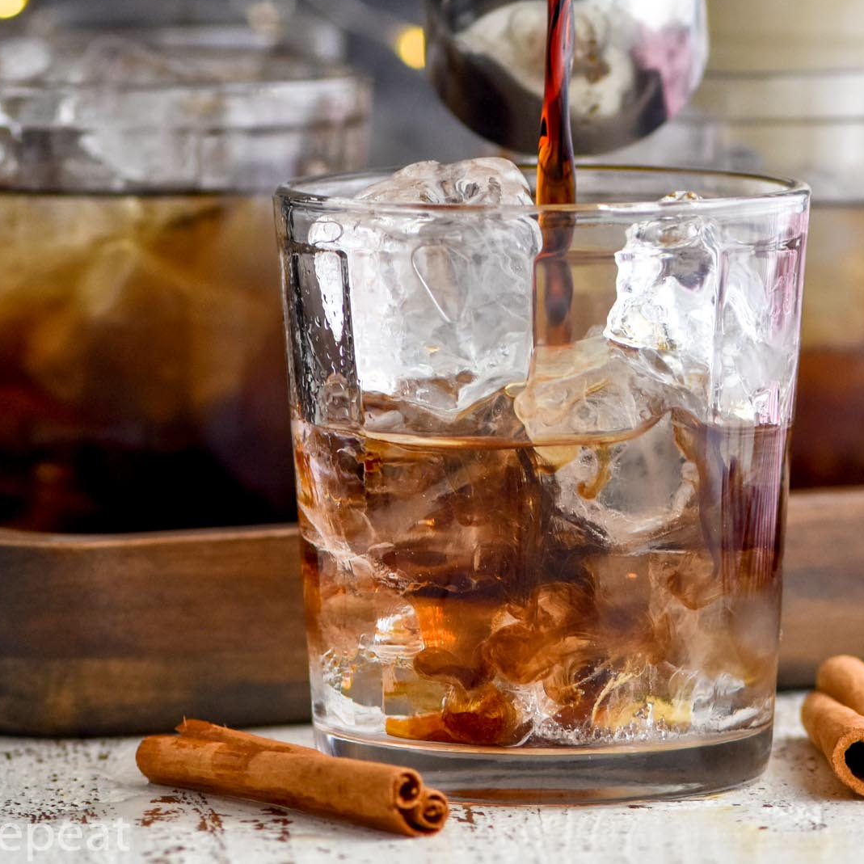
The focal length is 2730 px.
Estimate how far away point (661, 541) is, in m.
0.42
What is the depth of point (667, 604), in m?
0.42
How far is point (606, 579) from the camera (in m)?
0.41
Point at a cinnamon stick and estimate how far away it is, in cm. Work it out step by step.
Pixel: (293, 779)
Endpoints: (141, 746), (449, 811)
Apparent span = √((449 - 141)² + (811 - 746)²) = 315 px
Actual span ≈ 4.9 cm
Distance from the camera = focal length · actual span / apparent span = 2730 · 4.9 / 315 = 42.5 cm
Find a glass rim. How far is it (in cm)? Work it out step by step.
Pixel: (533, 210)
Endpoints: (275, 200), (810, 192)
Apparent span = √((810 - 275)² + (200 - 192)²) = 535 px
Actual span ≈ 8.2 cm
Distance from the camera = focal length · actual span / apparent span = 2730 · 8.2 / 535 = 41.8 cm
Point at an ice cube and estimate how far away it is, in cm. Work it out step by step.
Pixel: (442, 286)
Endpoints: (427, 410), (461, 161)
Apparent span = √((461 - 427)² + (410 - 161)²) = 251 px
Actual span ≈ 3.8 cm
Distance from the camera = focal length · actual span / apparent span = 2730 · 3.8 / 251 = 41.3 cm
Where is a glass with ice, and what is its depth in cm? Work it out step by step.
Pixel: (544, 470)
Endpoints: (512, 165), (560, 797)
Apparent span = √((560 - 512)² + (797 - 165)²) = 634 px
Actual span ≈ 9.7 cm
Distance from the camera = focal length · actual span / apparent span = 2730 · 9.7 / 634 = 41.8 cm
